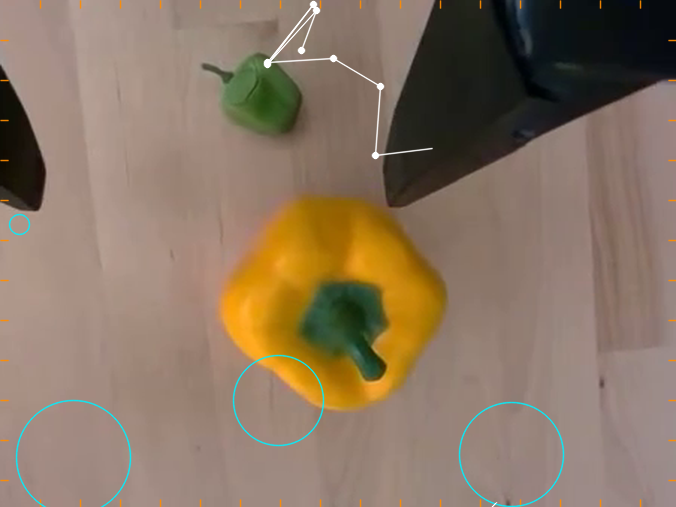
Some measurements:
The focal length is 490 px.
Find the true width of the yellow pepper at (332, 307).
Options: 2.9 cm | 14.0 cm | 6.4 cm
6.4 cm
